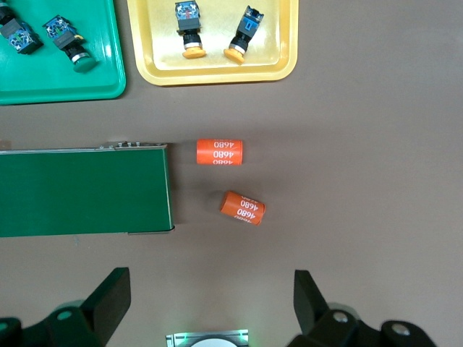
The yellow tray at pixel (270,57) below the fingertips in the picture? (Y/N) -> N
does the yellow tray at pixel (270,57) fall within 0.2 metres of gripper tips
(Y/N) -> N
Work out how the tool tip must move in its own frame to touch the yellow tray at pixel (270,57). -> 0.080 metres right / 0.225 metres up / 0.350 metres forward
